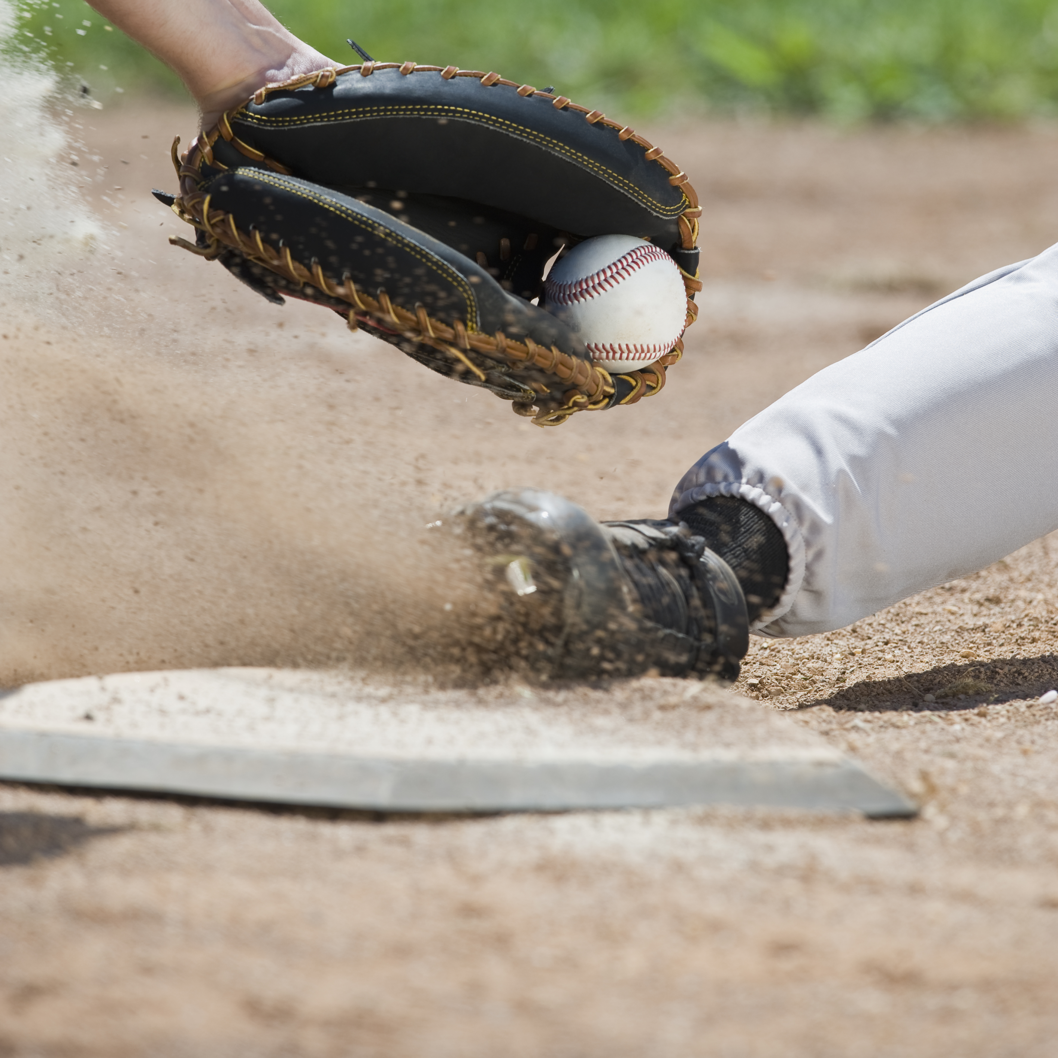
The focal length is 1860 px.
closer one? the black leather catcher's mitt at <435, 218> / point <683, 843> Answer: point <683, 843>
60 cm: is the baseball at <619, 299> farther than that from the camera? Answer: yes
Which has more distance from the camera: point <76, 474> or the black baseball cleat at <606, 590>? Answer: point <76, 474>
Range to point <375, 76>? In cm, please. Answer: 100.5
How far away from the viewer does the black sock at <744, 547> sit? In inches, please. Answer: 37.6
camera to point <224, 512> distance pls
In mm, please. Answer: 1023
